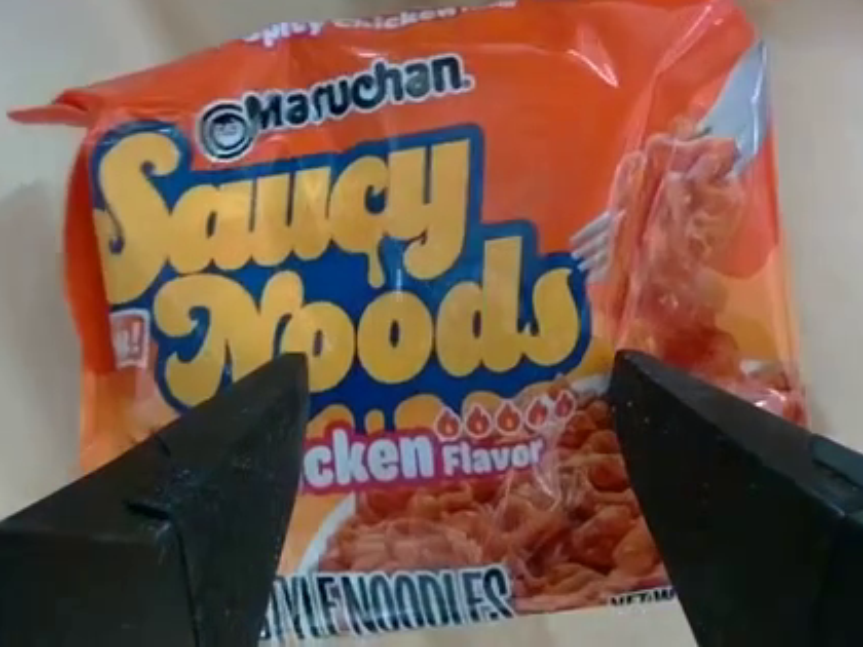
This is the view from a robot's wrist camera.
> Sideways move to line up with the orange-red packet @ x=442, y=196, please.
Looks like 0.2 inches to the left.
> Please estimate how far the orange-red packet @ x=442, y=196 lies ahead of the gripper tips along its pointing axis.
0.5 inches.
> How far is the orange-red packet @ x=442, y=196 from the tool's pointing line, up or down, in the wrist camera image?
I'd say 1.1 inches up.
